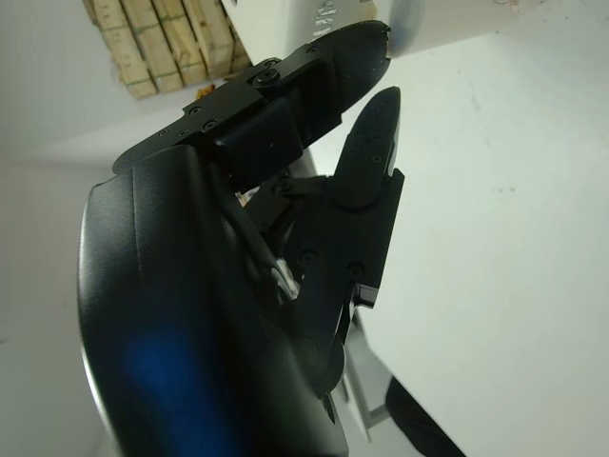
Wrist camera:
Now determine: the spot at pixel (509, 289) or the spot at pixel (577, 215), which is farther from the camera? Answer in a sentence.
Measured from the camera, the farther of the spot at pixel (509, 289) and the spot at pixel (577, 215) is the spot at pixel (509, 289).
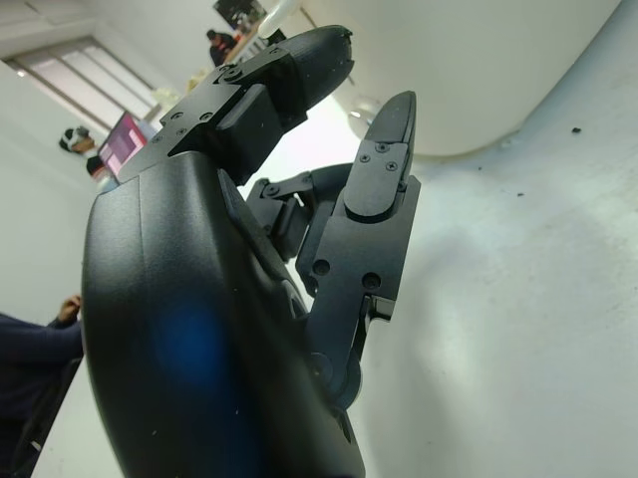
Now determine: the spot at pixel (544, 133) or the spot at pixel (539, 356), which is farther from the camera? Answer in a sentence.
Measured from the camera, the farther of the spot at pixel (544, 133) and the spot at pixel (539, 356) is the spot at pixel (544, 133).
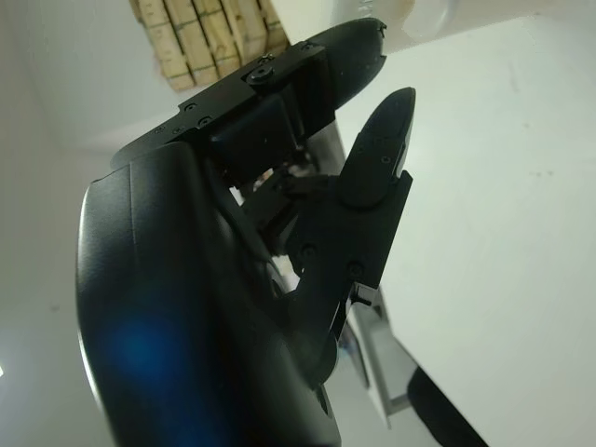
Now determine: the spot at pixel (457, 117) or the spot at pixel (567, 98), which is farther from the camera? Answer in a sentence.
Measured from the camera, the farther of the spot at pixel (457, 117) and the spot at pixel (567, 98) is the spot at pixel (457, 117).
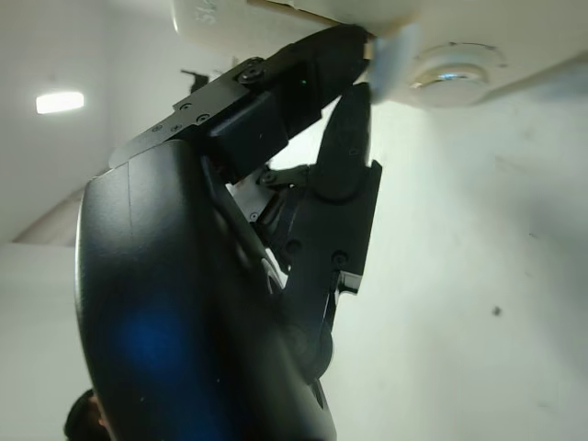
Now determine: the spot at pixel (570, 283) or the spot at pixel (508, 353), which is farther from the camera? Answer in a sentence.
Measured from the camera, the farther of the spot at pixel (570, 283) and the spot at pixel (508, 353) is the spot at pixel (508, 353).
